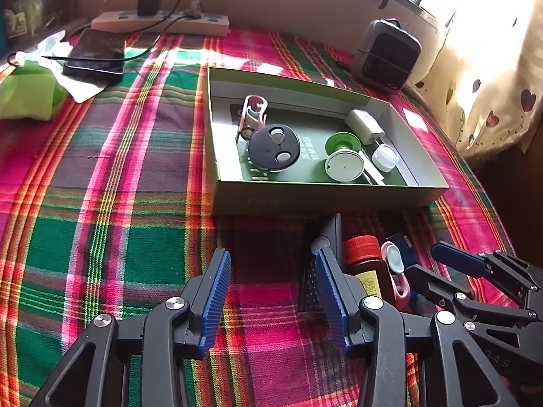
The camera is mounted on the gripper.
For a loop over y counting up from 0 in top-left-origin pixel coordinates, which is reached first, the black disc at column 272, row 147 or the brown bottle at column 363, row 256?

The black disc

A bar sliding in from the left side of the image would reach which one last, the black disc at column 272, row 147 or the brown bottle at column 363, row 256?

The brown bottle

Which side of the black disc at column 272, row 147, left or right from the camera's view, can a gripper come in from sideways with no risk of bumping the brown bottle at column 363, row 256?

Left

